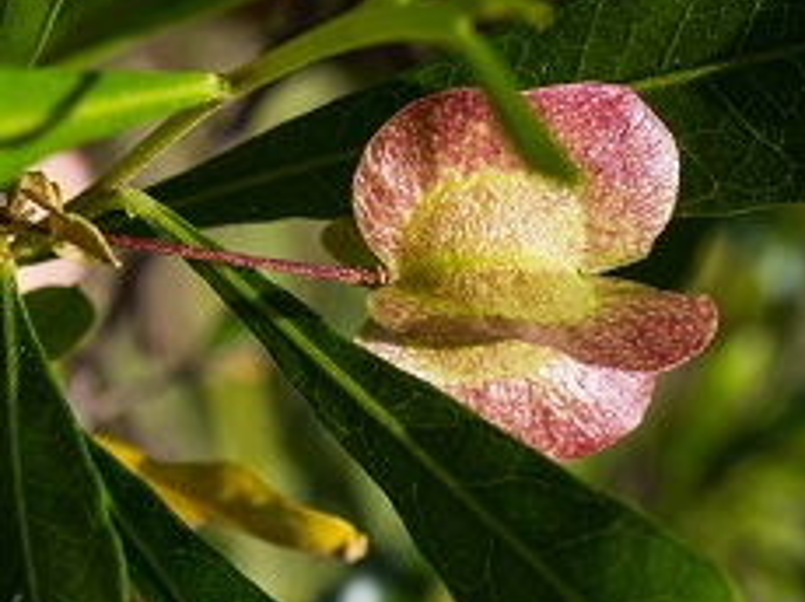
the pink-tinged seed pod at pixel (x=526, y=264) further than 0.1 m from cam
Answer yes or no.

Yes

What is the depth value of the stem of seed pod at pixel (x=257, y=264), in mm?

Depth: 169 mm.

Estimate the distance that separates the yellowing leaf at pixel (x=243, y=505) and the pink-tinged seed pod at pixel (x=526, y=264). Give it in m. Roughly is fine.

Straight line: 0.03 m.

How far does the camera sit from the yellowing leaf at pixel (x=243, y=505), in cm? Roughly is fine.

The depth is 18 cm.

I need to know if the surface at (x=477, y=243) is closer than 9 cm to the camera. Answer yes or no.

No

